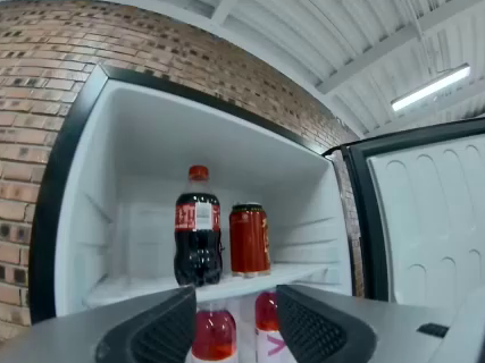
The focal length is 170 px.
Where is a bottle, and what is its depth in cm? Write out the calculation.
Location: (197, 264)
Edges: (175, 226), (219, 226)
Size in pixels = 219 - 175 = 44 px
Actual size ≈ 5.5 cm
Depth = focal length · actual size / size in pixels = 170 · 5.5 / 44 = 21.2 cm
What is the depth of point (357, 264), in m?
0.256
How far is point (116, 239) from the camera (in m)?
0.261
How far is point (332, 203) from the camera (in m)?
0.297
